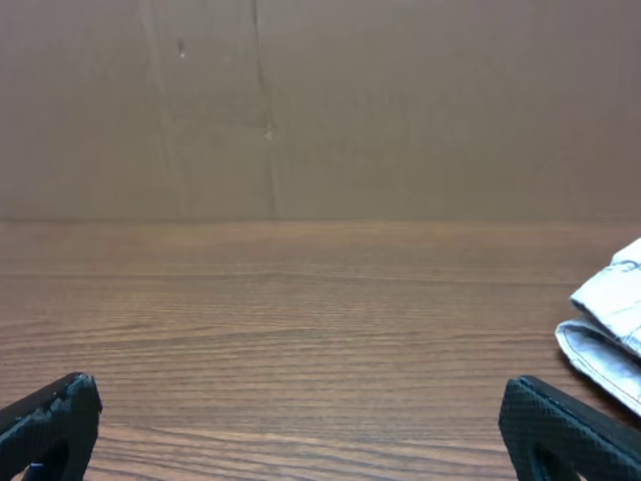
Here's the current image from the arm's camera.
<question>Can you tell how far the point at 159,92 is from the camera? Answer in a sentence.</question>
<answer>Relative to the camera, the point at 159,92 sits at a depth of 565 millimeters.</answer>
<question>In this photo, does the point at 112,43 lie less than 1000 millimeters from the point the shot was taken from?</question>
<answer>Yep</answer>
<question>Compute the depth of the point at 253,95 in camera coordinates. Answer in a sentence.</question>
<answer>The estimated depth of the point at 253,95 from the camera is 560 millimeters.</answer>
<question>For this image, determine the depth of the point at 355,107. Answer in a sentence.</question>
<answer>The camera's distance to the point at 355,107 comes out to 560 millimeters.</answer>
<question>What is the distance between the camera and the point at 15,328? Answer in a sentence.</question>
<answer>The camera sees the point at 15,328 at a depth of 419 millimeters.</answer>
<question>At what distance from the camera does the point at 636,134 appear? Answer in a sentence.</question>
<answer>The z-distance from the camera to the point at 636,134 is 553 millimeters.</answer>
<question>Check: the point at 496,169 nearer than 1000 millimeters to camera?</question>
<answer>Yep</answer>
